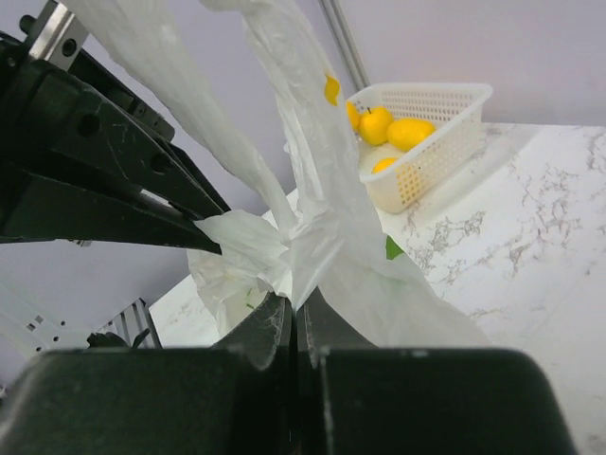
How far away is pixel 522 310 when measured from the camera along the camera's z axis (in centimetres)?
38.5

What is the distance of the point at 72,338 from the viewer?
434 mm

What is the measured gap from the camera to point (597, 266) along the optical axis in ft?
1.251

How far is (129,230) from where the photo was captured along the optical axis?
0.145m

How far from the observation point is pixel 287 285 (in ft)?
0.402

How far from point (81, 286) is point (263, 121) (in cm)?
51.8

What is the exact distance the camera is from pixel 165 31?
0.112 m

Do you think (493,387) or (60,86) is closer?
(493,387)

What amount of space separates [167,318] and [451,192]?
55.1 centimetres

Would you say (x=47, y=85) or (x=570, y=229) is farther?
(x=570, y=229)

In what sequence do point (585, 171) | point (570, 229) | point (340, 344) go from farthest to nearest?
point (585, 171) → point (570, 229) → point (340, 344)

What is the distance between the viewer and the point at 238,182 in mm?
850

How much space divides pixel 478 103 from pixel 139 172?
1.789 feet

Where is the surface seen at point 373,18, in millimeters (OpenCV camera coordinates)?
(151, -438, 766)

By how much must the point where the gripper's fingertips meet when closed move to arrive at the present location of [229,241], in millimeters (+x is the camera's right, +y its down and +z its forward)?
(-30, -15, 16)

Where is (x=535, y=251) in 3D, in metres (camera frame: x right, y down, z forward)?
(0.275, 0.027, 0.430)

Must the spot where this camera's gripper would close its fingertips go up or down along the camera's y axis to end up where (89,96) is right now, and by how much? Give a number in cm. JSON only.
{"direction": "up", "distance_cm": 6.1}

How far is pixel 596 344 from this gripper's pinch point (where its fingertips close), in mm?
333

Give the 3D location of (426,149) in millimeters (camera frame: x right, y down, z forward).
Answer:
(183, -116, 540)

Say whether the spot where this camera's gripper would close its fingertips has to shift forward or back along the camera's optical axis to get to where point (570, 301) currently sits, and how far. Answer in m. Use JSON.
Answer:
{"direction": "forward", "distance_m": 0.219}

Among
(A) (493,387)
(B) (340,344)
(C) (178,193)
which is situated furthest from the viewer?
(C) (178,193)

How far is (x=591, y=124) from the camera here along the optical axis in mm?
564

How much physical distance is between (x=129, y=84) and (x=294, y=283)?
71.8 cm

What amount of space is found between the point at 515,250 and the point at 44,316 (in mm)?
556

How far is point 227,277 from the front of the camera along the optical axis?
0.179 metres
